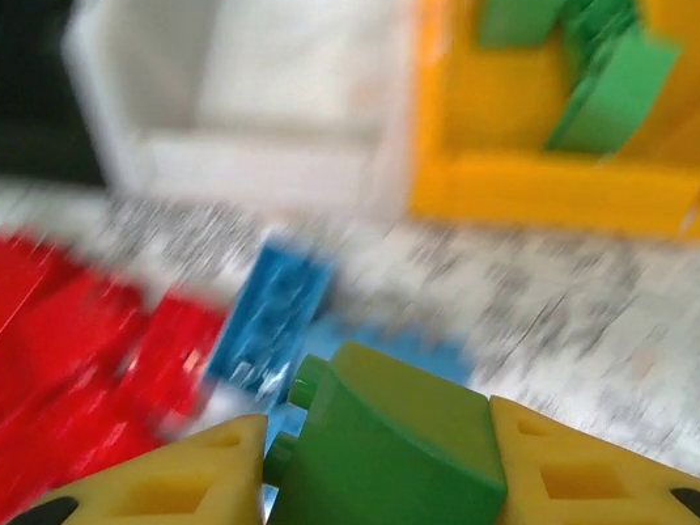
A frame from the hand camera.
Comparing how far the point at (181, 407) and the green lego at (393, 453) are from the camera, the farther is the point at (181, 407).
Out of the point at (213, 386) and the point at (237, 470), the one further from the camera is the point at (213, 386).
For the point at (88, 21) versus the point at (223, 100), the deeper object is the point at (223, 100).
